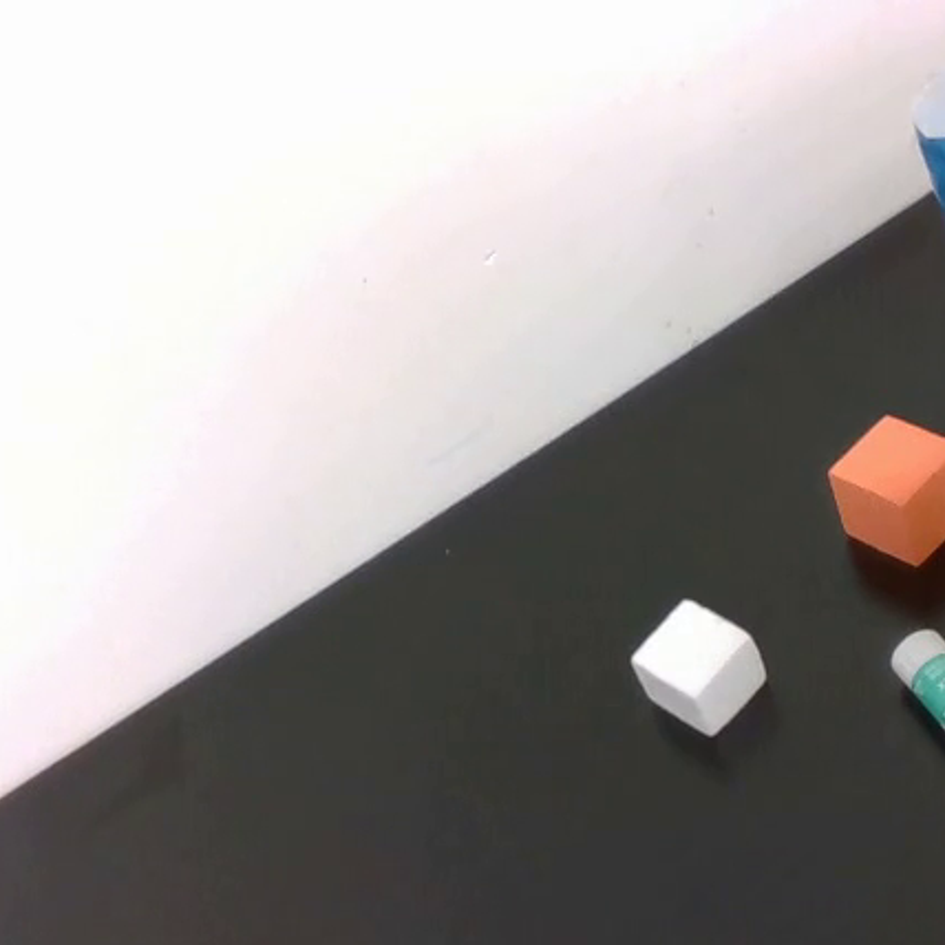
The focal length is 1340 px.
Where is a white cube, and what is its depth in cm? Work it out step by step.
Pixel: (698, 667)
Edges: (658, 629), (741, 706)
Size in pixels = √((741 - 658)² + (706 - 629)²) = 113 px
Physical size ≈ 4.2 cm
Depth = focal length · physical size / size in pixels = 1340 · 4.2 / 113 = 49.8 cm
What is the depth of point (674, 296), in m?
0.656
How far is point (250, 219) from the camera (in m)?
0.527
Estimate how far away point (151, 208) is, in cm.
50.5
